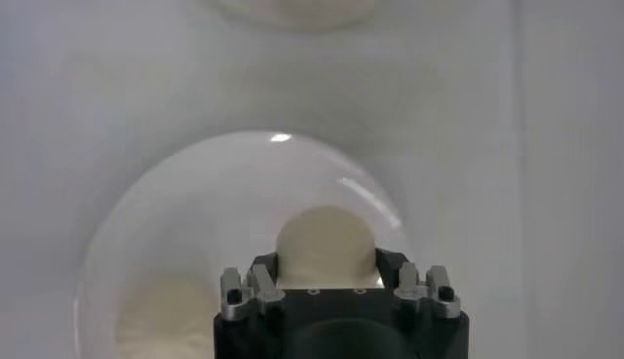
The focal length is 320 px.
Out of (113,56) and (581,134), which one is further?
(581,134)

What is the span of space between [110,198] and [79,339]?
0.389 ft

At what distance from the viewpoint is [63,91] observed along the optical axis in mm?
280

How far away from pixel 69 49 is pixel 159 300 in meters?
0.238

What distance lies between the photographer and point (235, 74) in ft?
1.058

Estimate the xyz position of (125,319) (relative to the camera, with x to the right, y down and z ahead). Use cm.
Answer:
(-16.4, 11.6, 27.6)

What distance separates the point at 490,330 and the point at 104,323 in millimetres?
428

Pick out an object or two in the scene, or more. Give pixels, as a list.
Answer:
- bun [325,244]

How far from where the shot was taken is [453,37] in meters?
0.399

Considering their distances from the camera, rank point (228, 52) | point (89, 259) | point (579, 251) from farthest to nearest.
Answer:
point (579, 251)
point (228, 52)
point (89, 259)

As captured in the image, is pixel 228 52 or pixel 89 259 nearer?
pixel 89 259

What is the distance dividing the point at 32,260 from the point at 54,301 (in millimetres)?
39

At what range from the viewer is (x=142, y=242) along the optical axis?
0.281m

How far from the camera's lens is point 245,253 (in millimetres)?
313

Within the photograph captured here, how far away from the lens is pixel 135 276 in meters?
0.280

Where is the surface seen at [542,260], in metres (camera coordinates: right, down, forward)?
(0.294, 0.097, 0.410)

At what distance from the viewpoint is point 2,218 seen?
0.869 ft

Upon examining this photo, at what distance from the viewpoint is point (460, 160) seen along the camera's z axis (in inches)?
15.58
